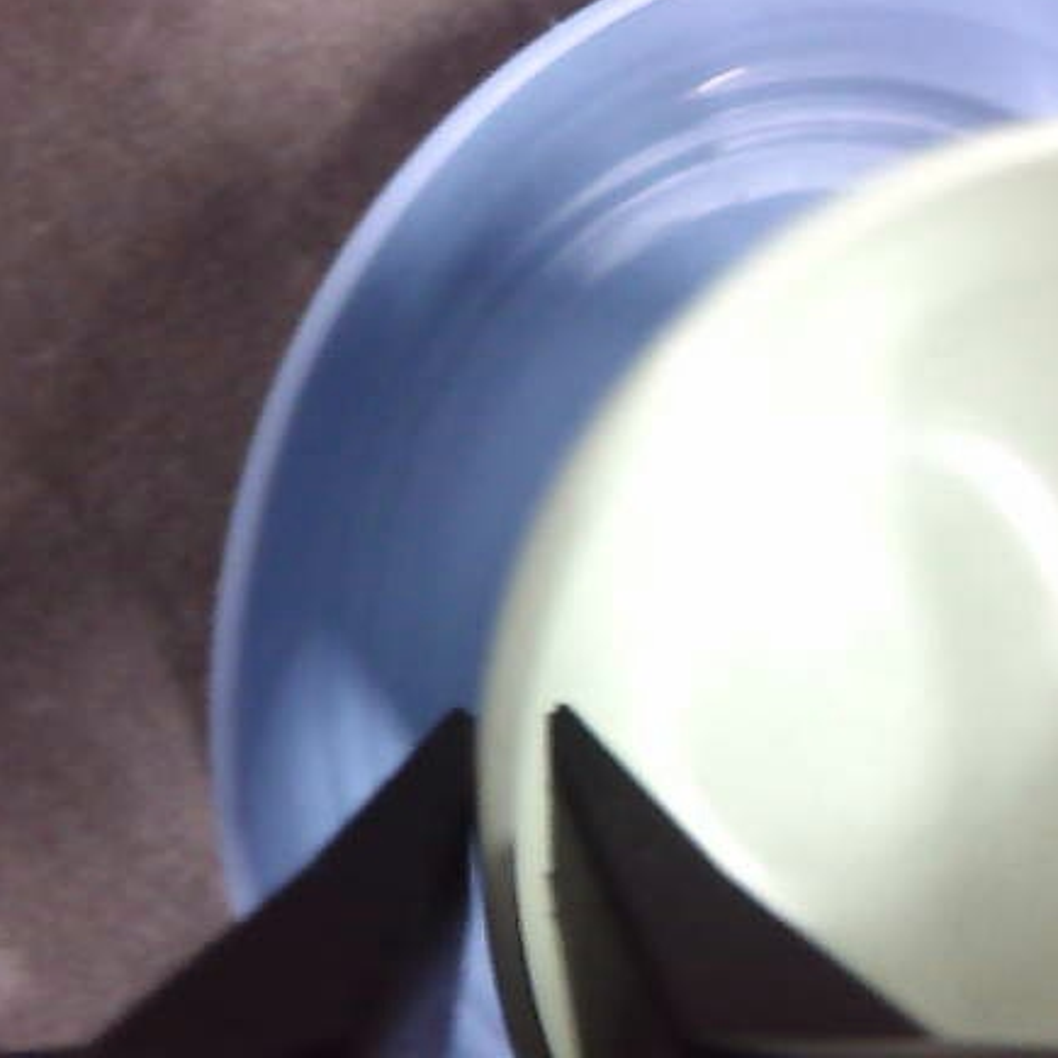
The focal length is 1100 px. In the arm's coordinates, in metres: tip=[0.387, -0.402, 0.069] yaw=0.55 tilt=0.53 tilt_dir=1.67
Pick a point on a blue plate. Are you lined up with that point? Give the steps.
Blue plate: at (774, 66)
Spot straight below the gripper: (457, 711)
Error right in the image ≈ 0.040 m
Error up in the image ≈ 0.090 m
Image right, in the arm's axes = (cos(yaw), sin(yaw)) = (cos(0.55), sin(0.55)) = (0.853, 0.523)
Image up, in the arm's axes = (-sin(yaw), cos(yaw)) = (-0.523, 0.853)
Move = error right × image right + error up × image up = 0.040 × (0.853, 0.523) + 0.090 × (-0.523, 0.853) = (-0.013, 0.098) m
Target = tip + move = (0.387, -0.402) + (-0.013, 0.098) = (0.374, -0.304) m
Distance to move = √((-0.013)² + 0.098²) = 0.099 m
Lined up (within 0.02 m)? 0.099 ≥ 0.02, so no
